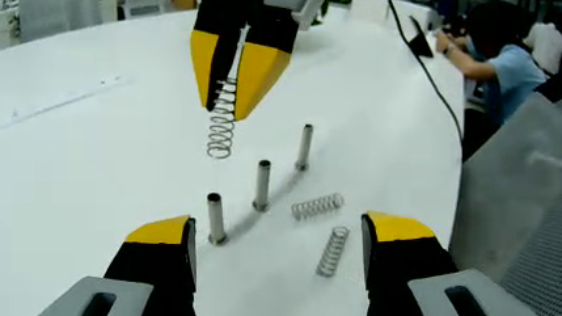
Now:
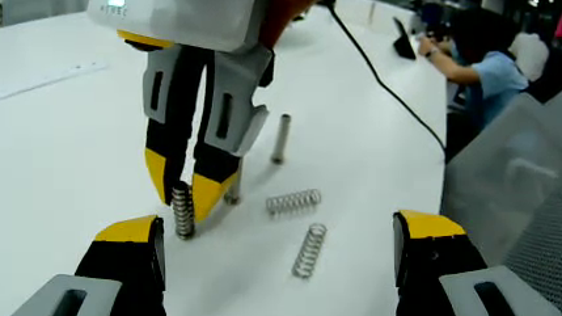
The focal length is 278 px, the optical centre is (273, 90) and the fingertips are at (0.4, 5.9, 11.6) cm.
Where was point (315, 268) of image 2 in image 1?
[338, 267]
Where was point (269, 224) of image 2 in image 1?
[294, 229]
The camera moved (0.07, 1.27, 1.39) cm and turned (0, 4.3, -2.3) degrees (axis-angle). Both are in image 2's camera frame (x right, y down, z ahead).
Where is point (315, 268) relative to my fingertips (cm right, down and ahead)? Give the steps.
Same point in image 1: (338, 267)
Lens distortion: too large to triangulate
Estimated depth: about 19.0 cm
Right of the camera: about 3.5 cm
Down from the camera: about 14.4 cm
From the fingertips = (right, down, depth) - fingertips = (3.5, 14.4, 19.0) - (0.4, 5.9, 11.6) = (3.1, 8.5, 7.4) cm
Between the fingers? no
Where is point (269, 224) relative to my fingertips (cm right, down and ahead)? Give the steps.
Same point in image 1: (294, 229)
Lens distortion: too large to triangulate
Estimated depth: about 22.7 cm
Right of the camera: about -0.4 cm
Down from the camera: about 12.0 cm
From the fingertips = (right, down, depth) - fingertips = (-0.4, 12.0, 22.7) - (0.4, 5.9, 11.6) = (-0.8, 6.1, 11.1) cm
Between the fingers? no
